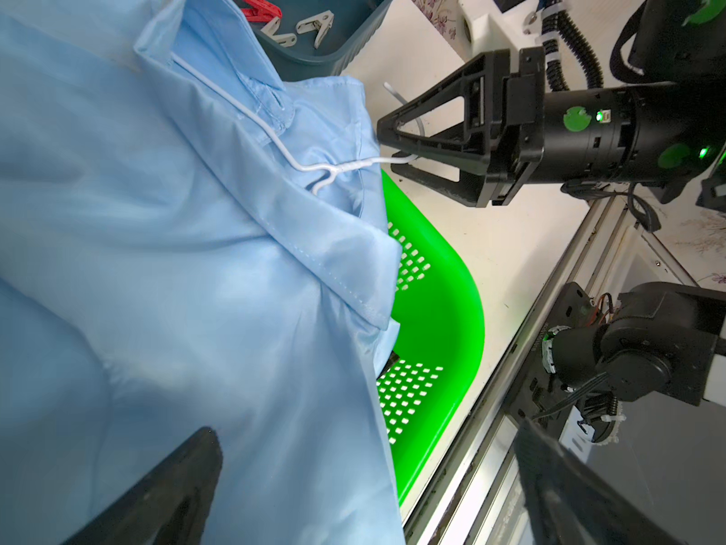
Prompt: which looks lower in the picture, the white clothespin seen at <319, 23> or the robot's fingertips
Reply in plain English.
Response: The robot's fingertips are lower in the picture.

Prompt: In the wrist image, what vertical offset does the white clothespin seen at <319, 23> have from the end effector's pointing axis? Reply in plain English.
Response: For the arm to point straight at the white clothespin seen at <319, 23>, its up/down shift in the gripper's own frame is 6.7 in up.

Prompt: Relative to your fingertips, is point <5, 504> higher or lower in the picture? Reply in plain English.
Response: Point <5, 504> is lower in the picture.

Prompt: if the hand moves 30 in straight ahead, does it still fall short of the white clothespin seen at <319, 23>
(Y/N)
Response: N

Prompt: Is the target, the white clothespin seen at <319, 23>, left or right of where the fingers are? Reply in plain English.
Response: Relative to the gripper, the white clothespin seen at <319, 23> is on the left.

